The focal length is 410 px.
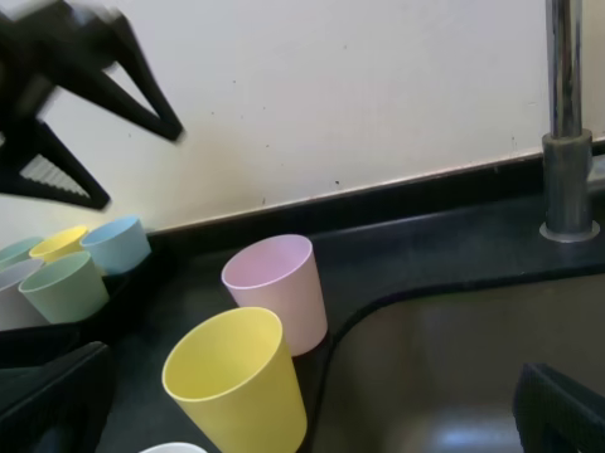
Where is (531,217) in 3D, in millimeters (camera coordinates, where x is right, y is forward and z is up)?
(239, 423, 10)

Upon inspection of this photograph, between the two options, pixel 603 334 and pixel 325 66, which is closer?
pixel 603 334

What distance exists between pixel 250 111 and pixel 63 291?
0.919 ft

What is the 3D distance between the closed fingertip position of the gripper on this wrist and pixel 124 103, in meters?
0.206

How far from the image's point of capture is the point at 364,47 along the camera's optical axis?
1.420 ft

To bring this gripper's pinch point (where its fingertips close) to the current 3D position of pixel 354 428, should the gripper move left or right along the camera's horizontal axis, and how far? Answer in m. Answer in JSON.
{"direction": "right", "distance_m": 0.033}

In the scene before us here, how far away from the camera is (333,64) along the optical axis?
1.464ft

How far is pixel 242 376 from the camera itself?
0.287m

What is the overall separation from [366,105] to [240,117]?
149 millimetres

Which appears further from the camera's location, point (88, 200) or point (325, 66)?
point (325, 66)

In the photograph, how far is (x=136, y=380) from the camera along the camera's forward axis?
0.389m

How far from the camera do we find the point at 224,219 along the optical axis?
547 mm

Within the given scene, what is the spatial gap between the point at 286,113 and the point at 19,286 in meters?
0.347

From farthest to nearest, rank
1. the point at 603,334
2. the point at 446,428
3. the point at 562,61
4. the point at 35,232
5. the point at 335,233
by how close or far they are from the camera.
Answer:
the point at 35,232 > the point at 335,233 > the point at 562,61 > the point at 603,334 > the point at 446,428

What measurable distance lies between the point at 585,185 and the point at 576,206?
2.0 cm

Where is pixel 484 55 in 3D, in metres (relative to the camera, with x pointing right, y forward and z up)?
(0.186, 0.415, 0.174)

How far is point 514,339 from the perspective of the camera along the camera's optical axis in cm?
31.2

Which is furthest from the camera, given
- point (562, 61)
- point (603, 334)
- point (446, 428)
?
point (562, 61)

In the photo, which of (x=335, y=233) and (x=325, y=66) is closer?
(x=325, y=66)

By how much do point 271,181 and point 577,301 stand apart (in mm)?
348

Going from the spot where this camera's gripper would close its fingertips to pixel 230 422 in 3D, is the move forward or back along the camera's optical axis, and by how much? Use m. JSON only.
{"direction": "forward", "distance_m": 0.132}

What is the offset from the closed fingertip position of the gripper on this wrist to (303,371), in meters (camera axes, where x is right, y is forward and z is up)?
(-0.003, 0.230, -0.080)

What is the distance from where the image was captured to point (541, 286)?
0.347 meters

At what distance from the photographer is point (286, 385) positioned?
244 millimetres

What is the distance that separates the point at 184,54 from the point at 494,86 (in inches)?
13.42

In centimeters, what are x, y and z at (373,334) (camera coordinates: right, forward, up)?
(6.3, 36.1, -9.5)

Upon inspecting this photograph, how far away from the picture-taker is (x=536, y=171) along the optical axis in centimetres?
43.8
